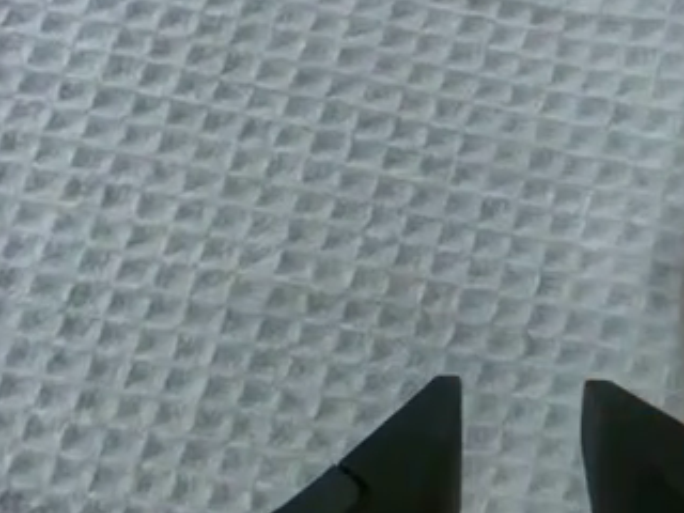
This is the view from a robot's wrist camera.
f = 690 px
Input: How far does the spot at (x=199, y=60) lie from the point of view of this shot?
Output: about 175 mm
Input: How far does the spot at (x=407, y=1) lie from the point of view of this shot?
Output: about 174 mm
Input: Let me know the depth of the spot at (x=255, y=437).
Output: about 155 mm
